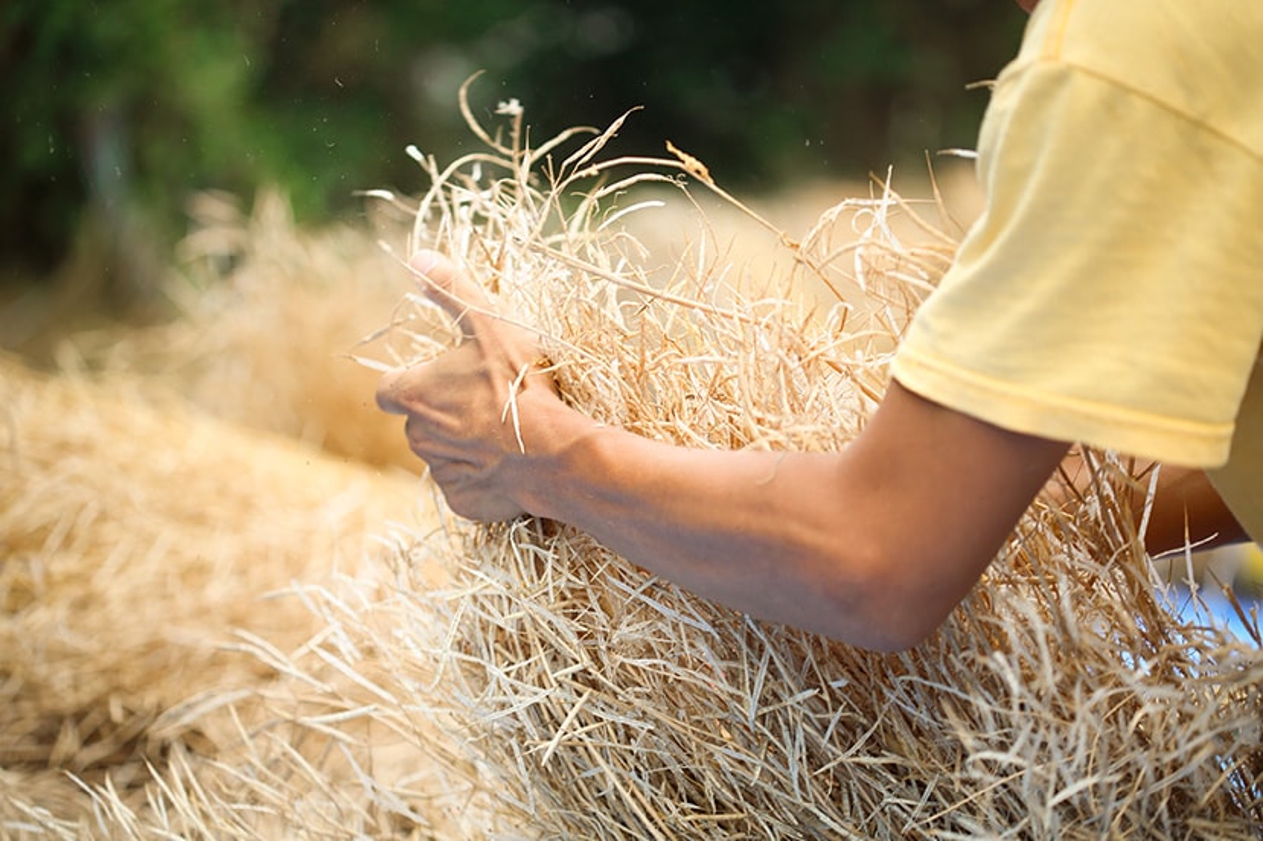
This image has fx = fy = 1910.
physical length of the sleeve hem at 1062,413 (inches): 7.5
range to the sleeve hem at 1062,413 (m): 1.050
